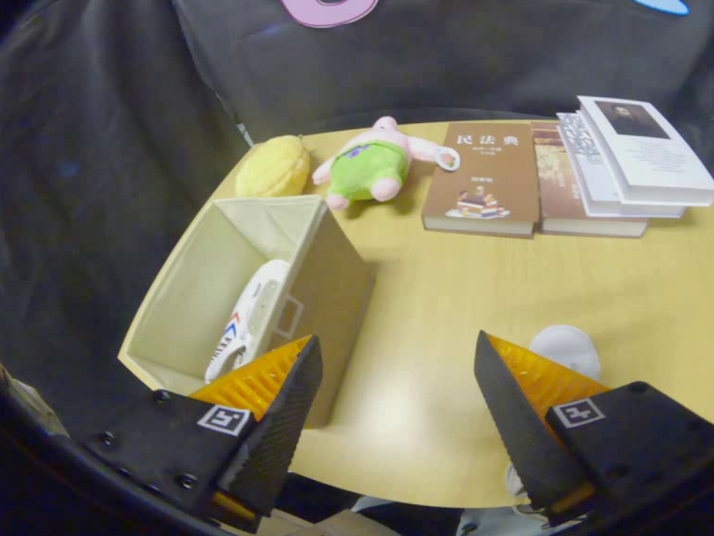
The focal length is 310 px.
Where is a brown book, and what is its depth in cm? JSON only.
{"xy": [482, 178], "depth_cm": 46.6}
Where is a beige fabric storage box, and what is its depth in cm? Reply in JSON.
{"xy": [331, 289], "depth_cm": 32.3}
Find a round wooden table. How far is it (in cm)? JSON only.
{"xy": [542, 289], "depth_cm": 35.5}
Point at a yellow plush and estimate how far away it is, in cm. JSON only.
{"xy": [274, 166], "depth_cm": 54.1}
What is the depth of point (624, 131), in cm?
37.1
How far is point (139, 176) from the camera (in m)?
0.598
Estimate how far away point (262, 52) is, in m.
0.666
